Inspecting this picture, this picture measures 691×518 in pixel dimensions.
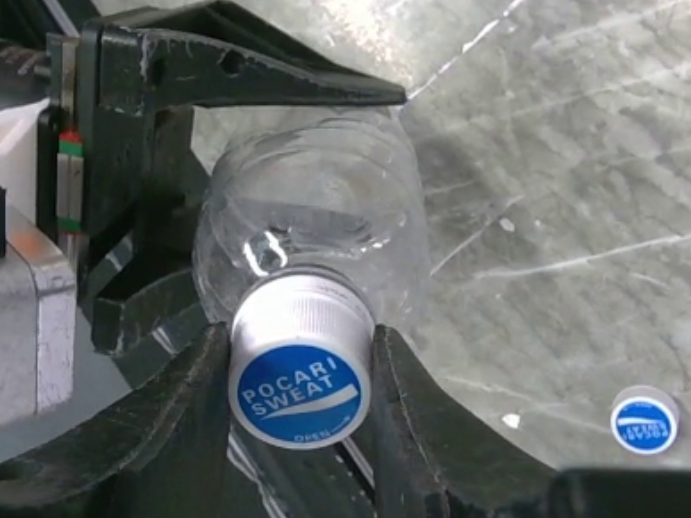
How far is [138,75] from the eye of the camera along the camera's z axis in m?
0.178

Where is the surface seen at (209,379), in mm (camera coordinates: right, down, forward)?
(-22, 19, 113)

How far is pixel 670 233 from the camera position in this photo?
330mm

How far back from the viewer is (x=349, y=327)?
14.0 cm

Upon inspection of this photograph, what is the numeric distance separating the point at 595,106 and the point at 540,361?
13.1 centimetres

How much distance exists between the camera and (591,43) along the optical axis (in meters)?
0.329

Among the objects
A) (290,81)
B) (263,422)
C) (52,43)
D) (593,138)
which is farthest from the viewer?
(593,138)

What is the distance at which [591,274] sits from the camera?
0.348m

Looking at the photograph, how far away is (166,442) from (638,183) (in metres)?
0.299

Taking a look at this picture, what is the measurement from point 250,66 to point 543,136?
18.2 cm

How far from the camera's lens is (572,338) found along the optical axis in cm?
35.8

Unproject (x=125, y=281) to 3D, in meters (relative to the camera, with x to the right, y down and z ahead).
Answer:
(-0.069, 0.007, 0.219)

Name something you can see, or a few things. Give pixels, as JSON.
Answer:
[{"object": "small clear plastic bottle", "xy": [313, 208]}, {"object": "round blue cap", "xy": [299, 383]}]

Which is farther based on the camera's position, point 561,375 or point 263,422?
point 561,375

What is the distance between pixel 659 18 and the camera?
0.315m

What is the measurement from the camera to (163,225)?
0.248 metres

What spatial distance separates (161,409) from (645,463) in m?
0.322

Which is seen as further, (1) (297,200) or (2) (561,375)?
(2) (561,375)
